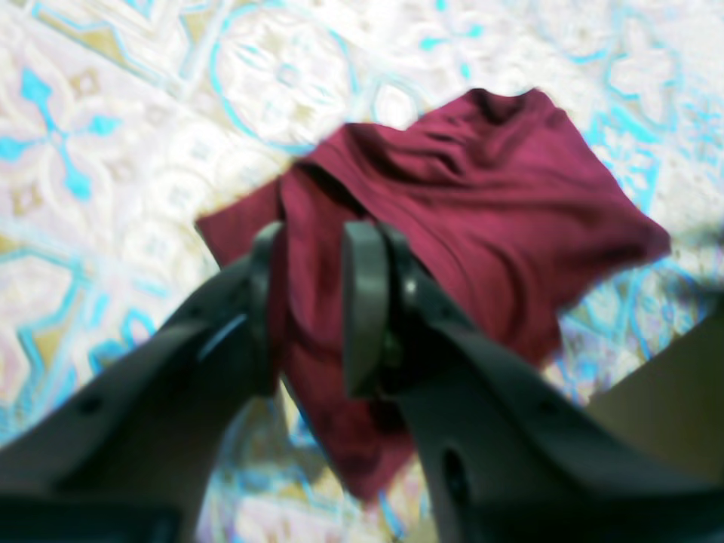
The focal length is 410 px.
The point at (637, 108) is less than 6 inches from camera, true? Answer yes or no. no
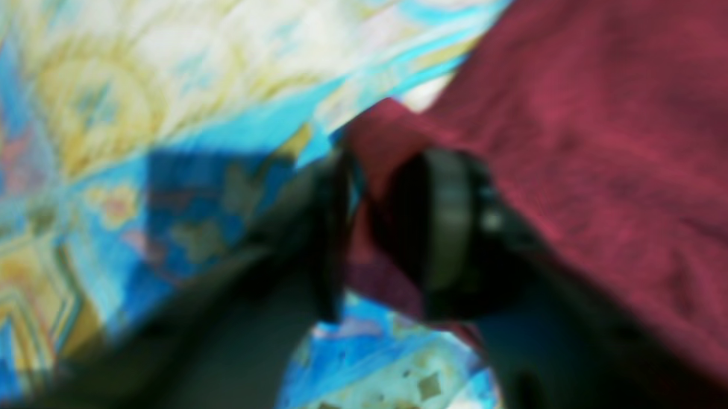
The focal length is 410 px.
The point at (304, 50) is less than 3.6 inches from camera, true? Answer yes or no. no
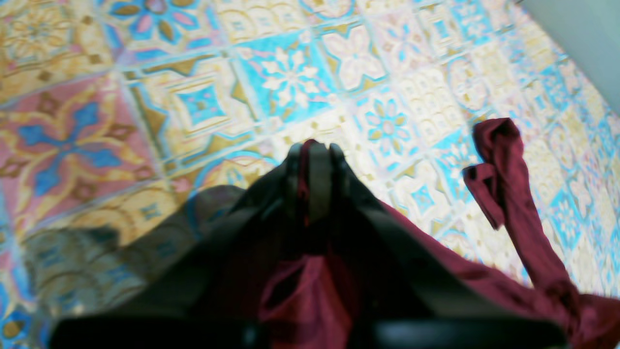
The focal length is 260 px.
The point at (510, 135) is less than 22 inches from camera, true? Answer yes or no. yes
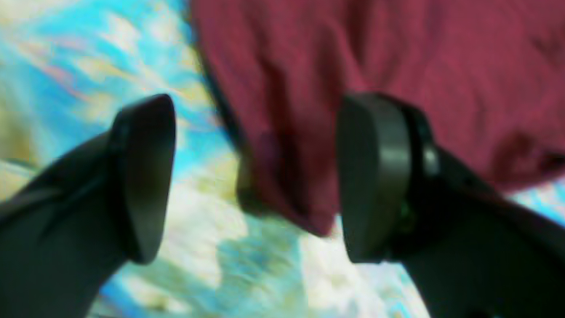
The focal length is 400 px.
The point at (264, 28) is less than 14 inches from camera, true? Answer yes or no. yes
